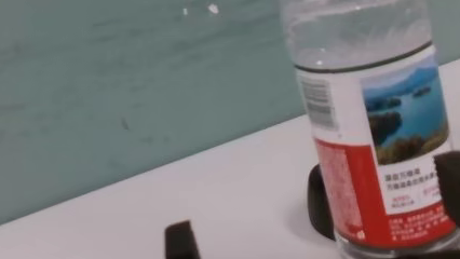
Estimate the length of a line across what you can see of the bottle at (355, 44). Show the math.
True size ≈ 6.1 cm
Edges: (292, 58), (430, 28)
Size in pixels = √((430 - 292)² + (58 - 28)²) = 141 px
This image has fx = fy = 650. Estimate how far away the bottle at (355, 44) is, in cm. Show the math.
Distance = focal length · true size / size in pixels = 650 · 6.1 / 141 = 28.1 cm
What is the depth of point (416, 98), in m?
0.28
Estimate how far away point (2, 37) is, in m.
0.53
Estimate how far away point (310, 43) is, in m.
0.29
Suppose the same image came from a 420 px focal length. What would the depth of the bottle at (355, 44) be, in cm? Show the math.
Distance = focal length · true size / size in pixels = 420 · 6.1 / 141 = 18.2 cm
